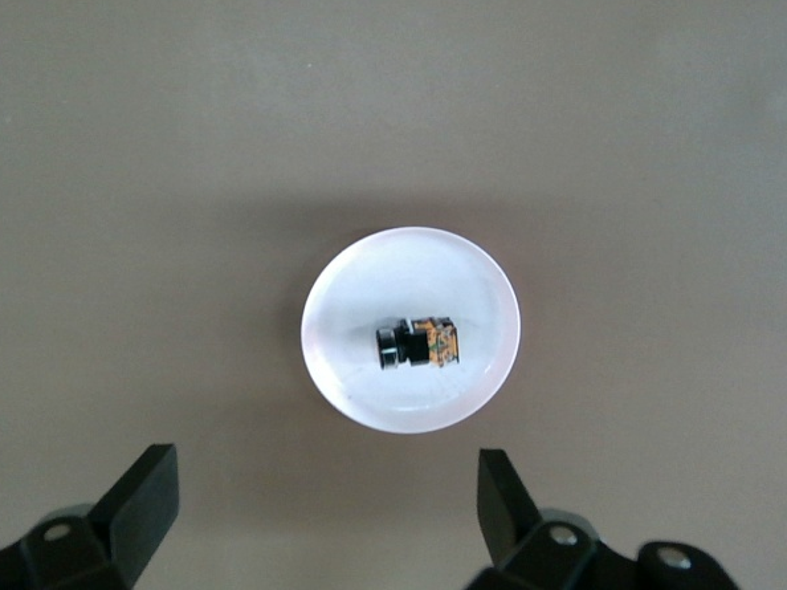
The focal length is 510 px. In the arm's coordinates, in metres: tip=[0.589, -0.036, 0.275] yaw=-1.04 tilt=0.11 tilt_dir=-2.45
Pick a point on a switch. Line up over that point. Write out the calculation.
Switch: at (419, 344)
Where the gripper would land: (344, 273)
Gap right in the image ~ 0.061 m
Gap up in the image ~ -0.057 m
Image right, in the arm's axes = (cos(yaw), sin(yaw)) = (cos(-1.04), sin(-1.04)) = (0.506, -0.862)
Image up, in the arm's axes = (-sin(yaw), cos(yaw)) = (0.862, 0.506)
Move = gap right * image right + gap up * image up = 0.061 * (0.506, -0.862) + (-0.057) * (0.862, 0.506) = (-0.018, -0.081) m
New position = tip + move = (0.589, -0.036) + (-0.018, -0.081) = (0.571, -0.117) m
Distance to move = sqrt((-0.018)**2 + (-0.081)**2) = 0.083 m
Lined up to begin with (within 0.02 m)? 0.083 >= 0.02, so no
